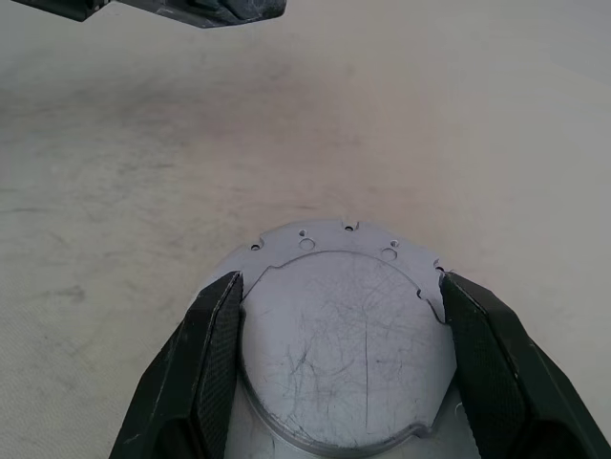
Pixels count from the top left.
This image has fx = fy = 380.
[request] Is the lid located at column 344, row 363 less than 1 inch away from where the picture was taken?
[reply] no
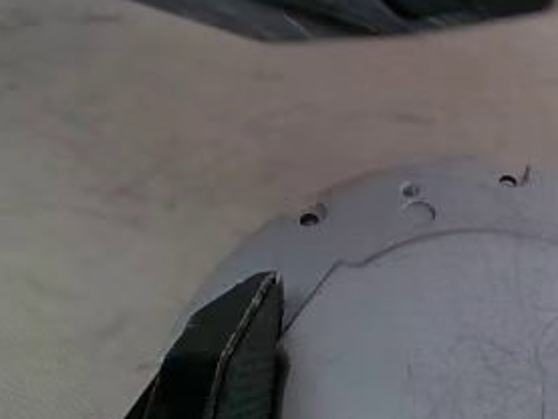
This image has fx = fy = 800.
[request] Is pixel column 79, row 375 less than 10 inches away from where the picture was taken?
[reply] yes
